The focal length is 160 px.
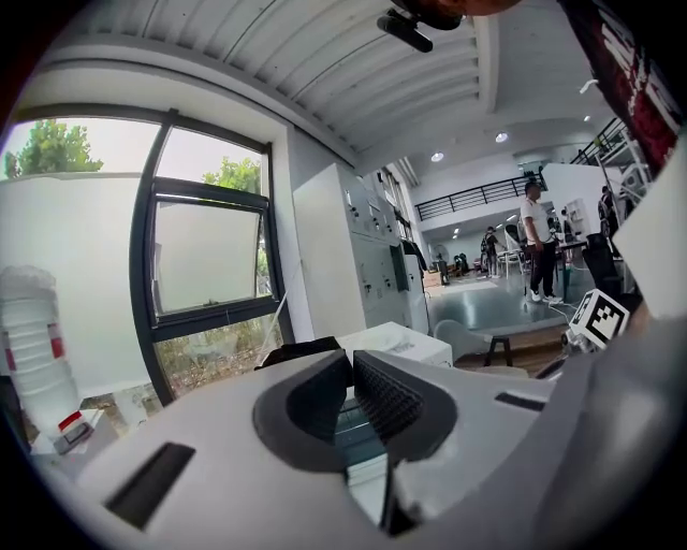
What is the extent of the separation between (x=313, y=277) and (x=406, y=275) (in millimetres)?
753

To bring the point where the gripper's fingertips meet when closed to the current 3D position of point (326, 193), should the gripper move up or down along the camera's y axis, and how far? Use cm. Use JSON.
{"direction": "up", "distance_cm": 51.4}

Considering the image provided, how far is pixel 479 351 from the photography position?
79.5 cm

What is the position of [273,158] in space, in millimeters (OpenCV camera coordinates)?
(-665, -1034, 1238)

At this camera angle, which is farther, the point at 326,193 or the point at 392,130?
the point at 392,130

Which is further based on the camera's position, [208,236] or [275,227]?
[275,227]

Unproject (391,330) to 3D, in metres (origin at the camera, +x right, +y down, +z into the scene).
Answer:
(0.125, 0.164, 0.422)

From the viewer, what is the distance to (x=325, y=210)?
92.1 cm

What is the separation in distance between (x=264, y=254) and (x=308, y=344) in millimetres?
1031

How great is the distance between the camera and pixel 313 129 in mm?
1320

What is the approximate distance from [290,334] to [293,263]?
562 mm

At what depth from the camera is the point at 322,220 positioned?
938mm

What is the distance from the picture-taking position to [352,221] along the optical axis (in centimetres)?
88.8

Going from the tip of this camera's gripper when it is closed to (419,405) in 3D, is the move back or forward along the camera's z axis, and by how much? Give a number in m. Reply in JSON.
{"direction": "back", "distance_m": 0.058}

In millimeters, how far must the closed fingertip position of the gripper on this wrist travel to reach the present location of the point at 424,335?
317

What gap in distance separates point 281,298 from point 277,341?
432 millimetres

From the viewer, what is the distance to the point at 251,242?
1.238m

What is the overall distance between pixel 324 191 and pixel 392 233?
781 mm

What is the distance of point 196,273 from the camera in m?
0.890

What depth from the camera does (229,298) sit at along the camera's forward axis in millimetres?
1131

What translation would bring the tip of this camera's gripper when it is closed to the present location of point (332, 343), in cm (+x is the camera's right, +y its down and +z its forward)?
(-4.4, 14.2, 30.4)

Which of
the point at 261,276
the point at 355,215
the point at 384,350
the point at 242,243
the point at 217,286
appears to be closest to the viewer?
the point at 384,350

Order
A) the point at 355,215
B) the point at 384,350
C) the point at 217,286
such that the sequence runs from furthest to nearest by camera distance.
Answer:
the point at 217,286 > the point at 355,215 > the point at 384,350

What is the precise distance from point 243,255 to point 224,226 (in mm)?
274

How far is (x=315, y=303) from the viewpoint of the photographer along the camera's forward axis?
1022 mm

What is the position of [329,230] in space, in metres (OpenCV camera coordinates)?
(-0.096, -0.234, 0.915)

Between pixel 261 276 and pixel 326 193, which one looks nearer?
pixel 326 193
